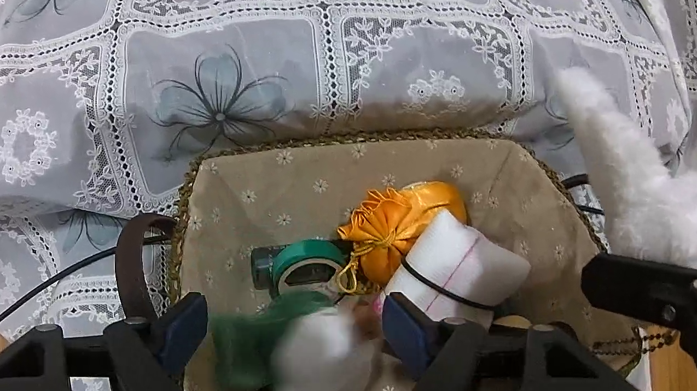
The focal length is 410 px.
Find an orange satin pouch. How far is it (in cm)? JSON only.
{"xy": [409, 221], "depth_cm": 22.8}
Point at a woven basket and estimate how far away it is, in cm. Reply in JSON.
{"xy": [349, 138], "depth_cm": 24.9}
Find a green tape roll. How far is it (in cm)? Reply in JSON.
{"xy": [308, 262], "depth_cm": 24.7}
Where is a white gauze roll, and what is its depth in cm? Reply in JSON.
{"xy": [464, 271], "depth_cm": 19.6}
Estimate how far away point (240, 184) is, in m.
0.250
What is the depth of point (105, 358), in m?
0.087
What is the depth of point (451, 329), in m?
0.099
